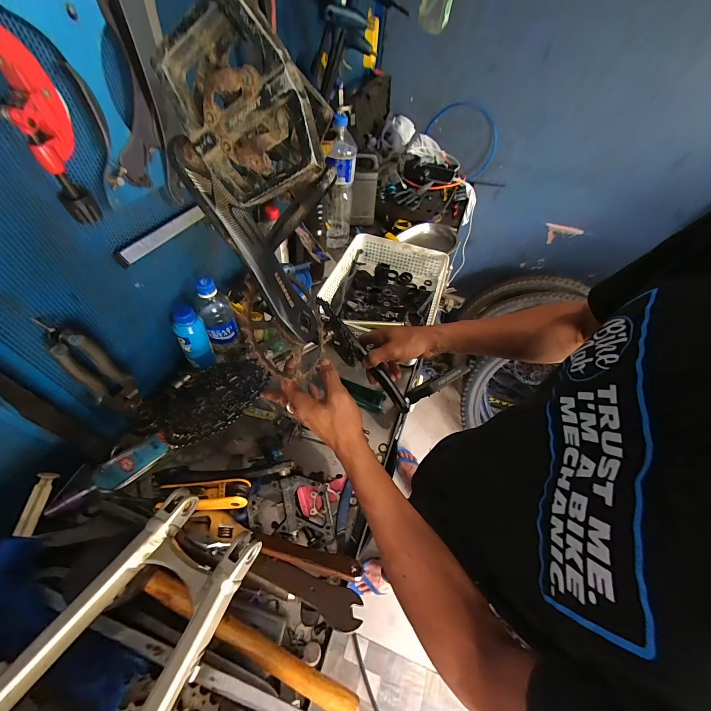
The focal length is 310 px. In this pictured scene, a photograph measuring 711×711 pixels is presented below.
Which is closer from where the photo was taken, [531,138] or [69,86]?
[69,86]

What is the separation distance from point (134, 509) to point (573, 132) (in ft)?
4.737

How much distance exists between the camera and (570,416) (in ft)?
0.819

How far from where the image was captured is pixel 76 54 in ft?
0.994

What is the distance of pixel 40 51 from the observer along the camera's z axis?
283mm

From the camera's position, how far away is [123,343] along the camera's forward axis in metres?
0.460

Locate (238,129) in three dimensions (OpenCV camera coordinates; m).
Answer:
(-0.081, -0.156, 0.214)

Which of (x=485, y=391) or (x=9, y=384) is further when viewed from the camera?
(x=485, y=391)

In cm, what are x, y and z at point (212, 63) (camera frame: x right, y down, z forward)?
(-9.7, -19.9, 21.2)

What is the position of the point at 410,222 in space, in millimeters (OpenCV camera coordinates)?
(171, -417, 972)

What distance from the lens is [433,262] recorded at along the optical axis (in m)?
0.797

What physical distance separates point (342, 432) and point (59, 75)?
457 millimetres

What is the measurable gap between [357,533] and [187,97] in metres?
0.534

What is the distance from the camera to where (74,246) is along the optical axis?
362mm

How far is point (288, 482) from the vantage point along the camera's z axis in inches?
18.13

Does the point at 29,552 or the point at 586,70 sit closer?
the point at 29,552

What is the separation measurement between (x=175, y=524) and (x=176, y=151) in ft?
1.119

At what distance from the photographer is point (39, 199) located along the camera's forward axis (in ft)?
1.049

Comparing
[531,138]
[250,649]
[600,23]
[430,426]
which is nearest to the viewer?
[250,649]

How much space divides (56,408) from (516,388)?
1.612m

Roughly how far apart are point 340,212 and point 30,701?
37.00 inches

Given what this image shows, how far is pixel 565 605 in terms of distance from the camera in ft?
0.643

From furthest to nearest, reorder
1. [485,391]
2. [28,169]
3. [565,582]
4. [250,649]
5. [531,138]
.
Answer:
[485,391] → [531,138] → [250,649] → [28,169] → [565,582]
